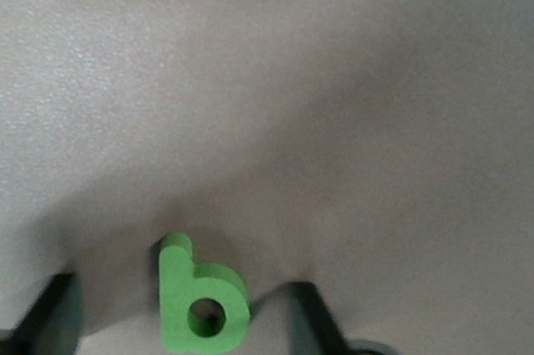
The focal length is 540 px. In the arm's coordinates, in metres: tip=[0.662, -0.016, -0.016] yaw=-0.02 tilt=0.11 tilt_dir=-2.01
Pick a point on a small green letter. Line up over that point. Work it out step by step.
Small green letter: pixel (212, 284)
Where the gripper would land: (185, 317)
Offset right in the image ≈ 0.010 m
Offset up in the image ≈ 0.021 m
Image right, in the arm's axes = (cos(yaw), sin(yaw)) = (cos(-0.02), sin(-0.02)) = (1.000, -0.020)
Image up, in the arm's axes = (-sin(yaw), cos(yaw)) = (0.020, 1.000)
Move = offset right · image right + offset up · image up = 0.010 · (1.000, -0.020) + 0.021 · (0.020, 1.000) = (0.010, 0.021) m
New position = tip + move = (0.662, -0.016) + (0.010, 0.021) = (0.672, 0.005) m
Distance to move = √(0.010² + 0.021²) = 0.023 m
Lined up before the move (within 0.02 m)? 0.023 ≥ 0.02, so no
